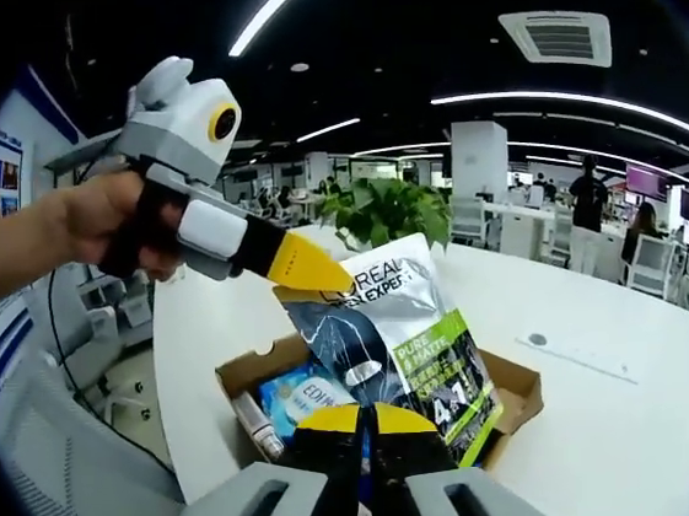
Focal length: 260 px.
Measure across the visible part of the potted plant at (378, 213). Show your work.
Actual size ≈ 34.9 cm
Edge pixels: (321, 217), (448, 209)
Apparent size = √((448 − 321)² + (217 − 209)²) = 127 px
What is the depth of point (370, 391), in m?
0.13
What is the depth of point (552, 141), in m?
4.15
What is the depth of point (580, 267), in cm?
200.5
